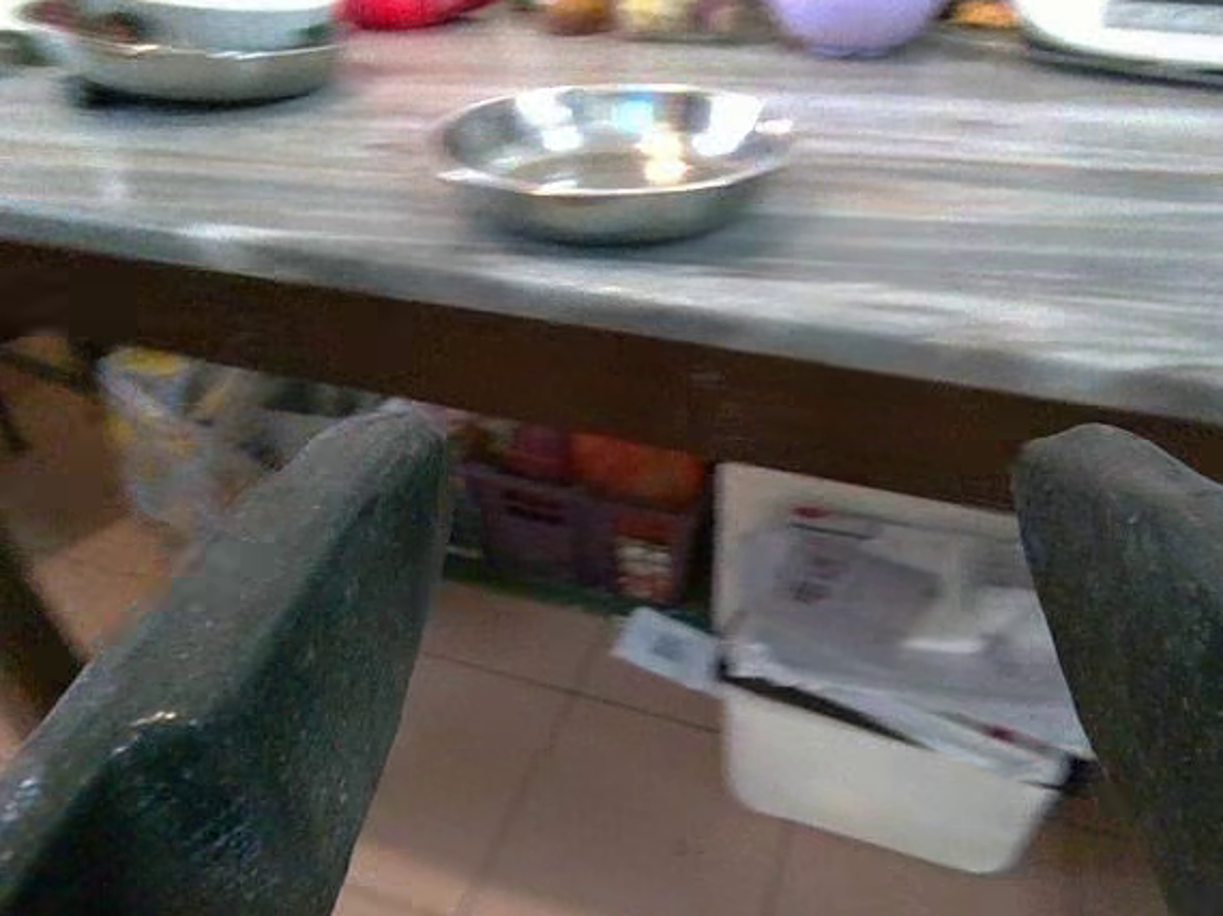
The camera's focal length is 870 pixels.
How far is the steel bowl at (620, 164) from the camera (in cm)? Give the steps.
Real size ≈ 14.3 cm
Opposite edges: (438, 164), (786, 164)
Size in pixels = 786 - 438 = 348 px
Depth = focal length · real size / size in pixels = 870 · 14.3 / 348 = 35.8 cm
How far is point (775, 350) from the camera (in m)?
0.300
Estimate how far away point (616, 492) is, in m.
1.039
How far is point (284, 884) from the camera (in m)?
0.064
